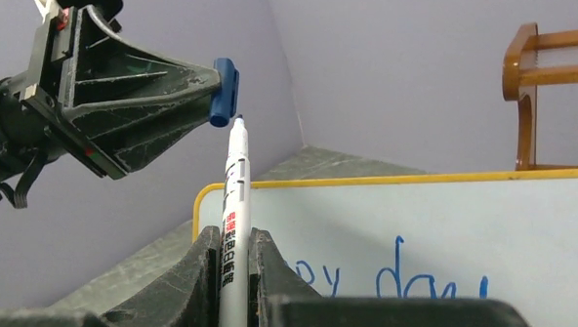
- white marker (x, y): (233,209)
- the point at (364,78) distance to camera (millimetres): 840
